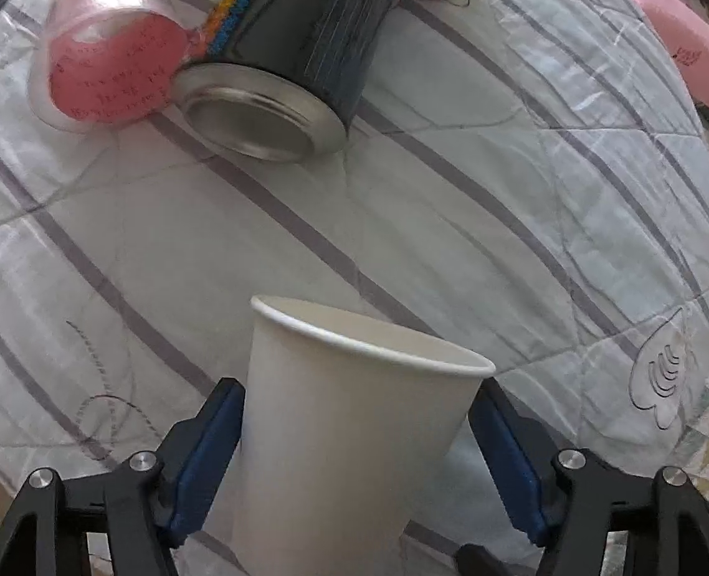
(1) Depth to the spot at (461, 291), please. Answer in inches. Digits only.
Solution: 5.9
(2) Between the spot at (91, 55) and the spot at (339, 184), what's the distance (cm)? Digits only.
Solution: 11.2
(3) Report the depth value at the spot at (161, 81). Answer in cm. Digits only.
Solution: 12.3
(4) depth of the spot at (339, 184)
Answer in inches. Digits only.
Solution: 5.8
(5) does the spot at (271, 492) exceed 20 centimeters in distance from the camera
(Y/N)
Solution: N.
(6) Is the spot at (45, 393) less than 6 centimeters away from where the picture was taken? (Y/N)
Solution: N.
